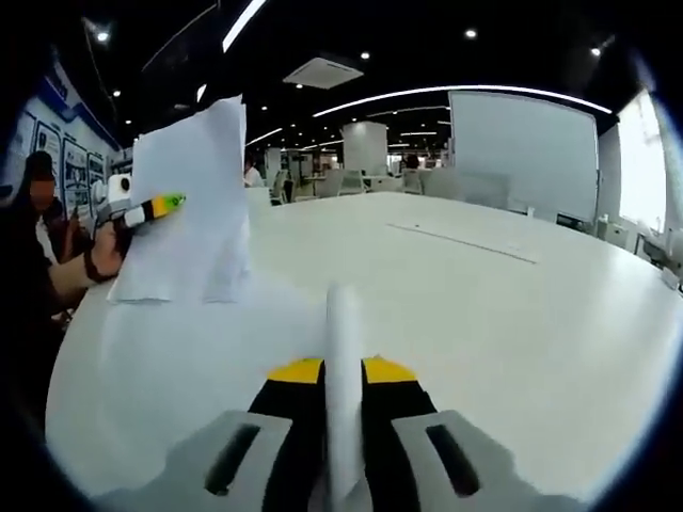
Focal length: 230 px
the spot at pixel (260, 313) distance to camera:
7.1 inches
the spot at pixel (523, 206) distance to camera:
34.0 inches
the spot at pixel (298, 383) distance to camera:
3.2 inches
